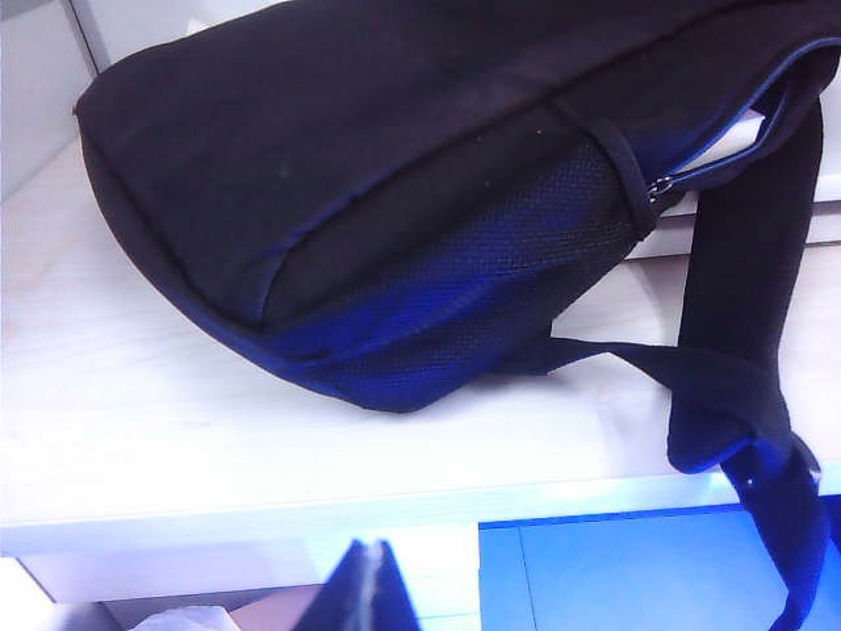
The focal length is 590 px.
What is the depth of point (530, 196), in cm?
25.7
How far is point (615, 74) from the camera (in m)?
0.287
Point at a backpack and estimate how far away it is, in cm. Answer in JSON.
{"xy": [372, 191], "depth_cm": 24.5}
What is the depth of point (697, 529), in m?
0.999
